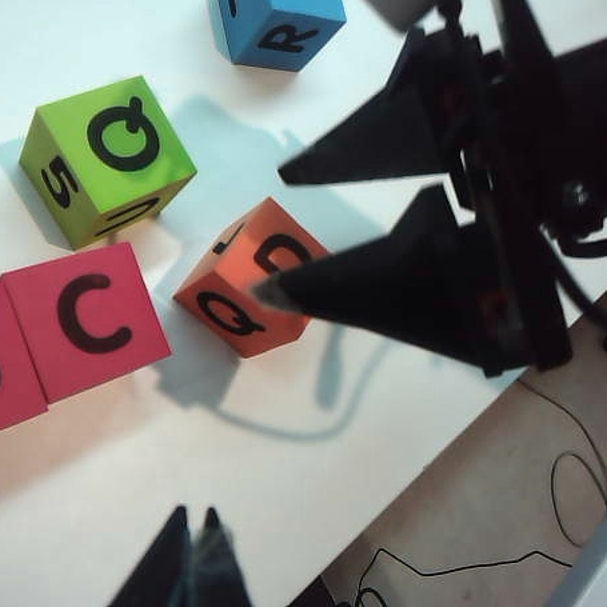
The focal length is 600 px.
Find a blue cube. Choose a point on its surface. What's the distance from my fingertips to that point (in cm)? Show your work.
Where the fingertips would meet: at (193, 531), depth: about 9.5 cm
Blue cube: at (282, 12), depth: about 32.3 cm
Ahead = object depth - fingertip depth = 32.3 - 9.5 = 22.8 cm
Right of the fingertips: about 2.5 cm
Down from the fingertips: about -18.5 cm
Straight-line distance = sqrt(ahead^2 + right^2 + down^2) = sqrt(22.8^2 + 2.5^2 + (-18.5)^2) = 29.5 cm
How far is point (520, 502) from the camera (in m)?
1.445
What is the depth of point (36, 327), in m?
0.221
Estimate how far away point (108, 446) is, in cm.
27.2
